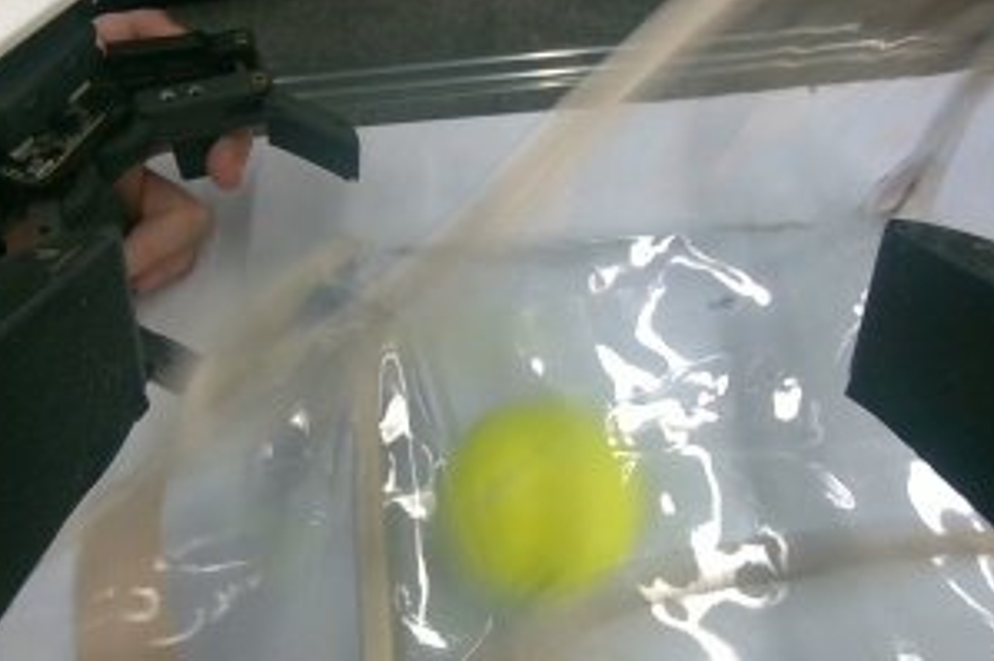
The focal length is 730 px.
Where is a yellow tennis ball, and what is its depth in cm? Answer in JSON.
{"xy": [540, 496], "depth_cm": 27.5}
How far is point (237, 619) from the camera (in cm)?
27.2
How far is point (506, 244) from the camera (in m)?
0.333
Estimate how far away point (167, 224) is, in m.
0.305
